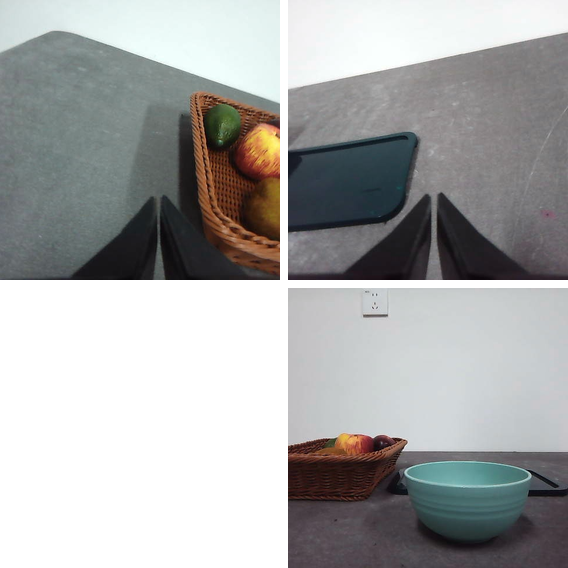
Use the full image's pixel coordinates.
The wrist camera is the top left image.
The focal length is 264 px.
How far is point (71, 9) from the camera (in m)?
0.640
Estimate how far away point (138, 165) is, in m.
0.326
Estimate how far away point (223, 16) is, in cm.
63.2
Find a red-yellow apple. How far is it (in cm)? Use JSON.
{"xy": [265, 150], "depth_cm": 32.5}
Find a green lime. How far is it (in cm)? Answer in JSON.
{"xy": [223, 125], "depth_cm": 36.9}
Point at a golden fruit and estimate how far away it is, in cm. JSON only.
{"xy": [275, 209], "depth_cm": 25.7}
